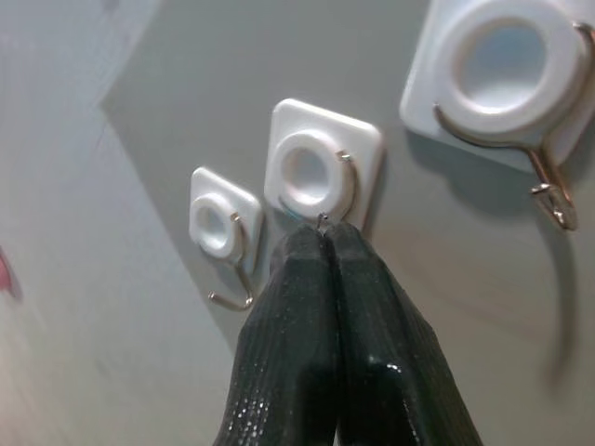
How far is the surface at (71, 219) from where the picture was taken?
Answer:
approximately 11.6 in
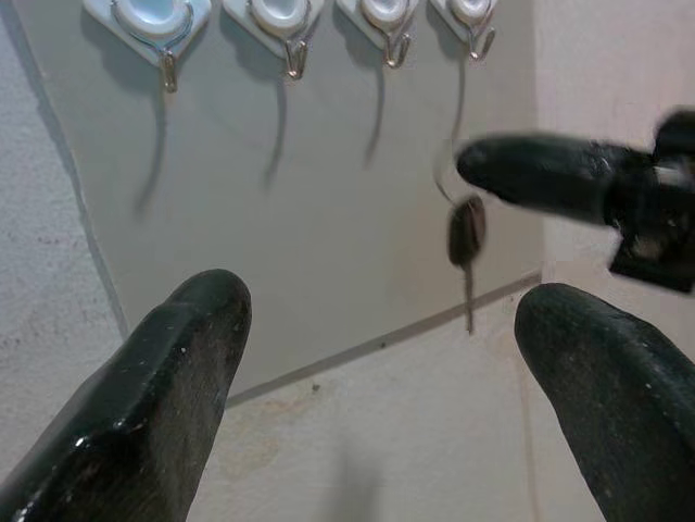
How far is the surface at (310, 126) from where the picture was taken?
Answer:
approximately 9.5 in
